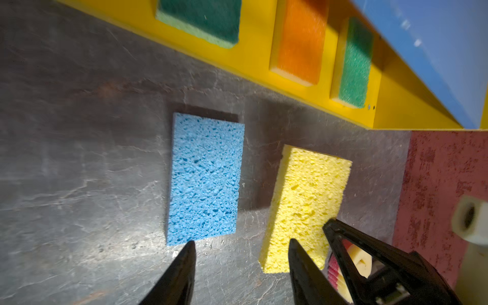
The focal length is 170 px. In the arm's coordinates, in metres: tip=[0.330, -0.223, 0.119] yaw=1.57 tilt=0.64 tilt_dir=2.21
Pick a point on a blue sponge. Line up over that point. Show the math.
Blue sponge: at (205, 179)
Going straight down, the gripper lands at: (192, 197)
Offset right in the image ≈ 0.014 m
Offset up in the image ≈ 0.015 m
Image right, in the arm's axes = (cos(yaw), sin(yaw)) = (cos(1.57), sin(1.57)) = (0.001, 1.000)
Image up, in the arm's axes = (-sin(yaw), cos(yaw)) = (-1.000, 0.001)
Move = offset right × image right + offset up × image up = 0.014 × (0.001, 1.000) + 0.015 × (-1.000, 0.001) = (-0.015, 0.014) m
Goal = tip + move = (0.330, -0.223) + (-0.015, 0.014) = (0.315, -0.209) m
Length of the move = √((-0.015)² + 0.014²) = 0.021 m
Already lined up (within 0.02 m)? 0.021 ≥ 0.02, so no
